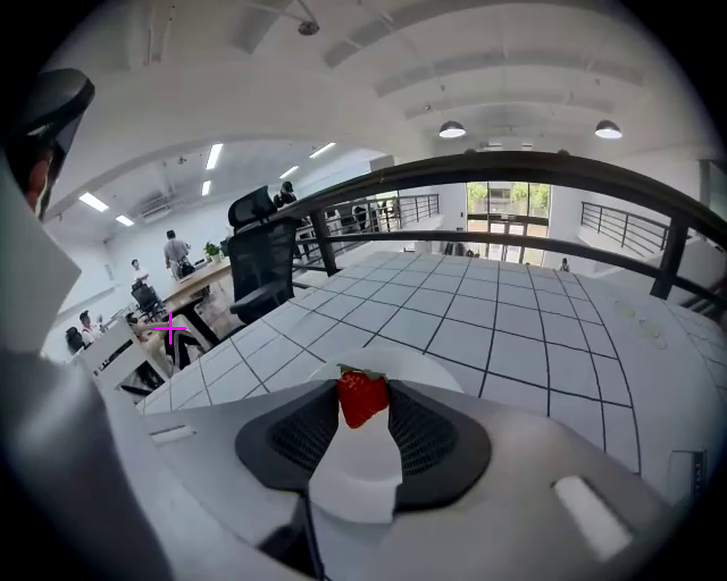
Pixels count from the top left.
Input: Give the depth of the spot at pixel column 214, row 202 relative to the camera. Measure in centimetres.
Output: approx. 434.9 cm
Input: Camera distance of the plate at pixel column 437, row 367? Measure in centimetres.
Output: approx. 14.5 cm
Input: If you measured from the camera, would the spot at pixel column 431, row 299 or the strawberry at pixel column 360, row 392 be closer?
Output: the strawberry at pixel column 360, row 392
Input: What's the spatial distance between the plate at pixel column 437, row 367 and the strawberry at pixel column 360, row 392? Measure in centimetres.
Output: approx. 8.9 cm
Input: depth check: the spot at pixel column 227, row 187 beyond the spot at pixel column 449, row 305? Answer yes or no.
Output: yes
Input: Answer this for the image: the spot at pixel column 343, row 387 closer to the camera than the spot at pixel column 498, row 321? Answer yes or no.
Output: yes
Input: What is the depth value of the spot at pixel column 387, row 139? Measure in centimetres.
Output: approx. 332.9 cm
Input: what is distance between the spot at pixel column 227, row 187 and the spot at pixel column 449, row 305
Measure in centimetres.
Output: approx. 692.6 cm
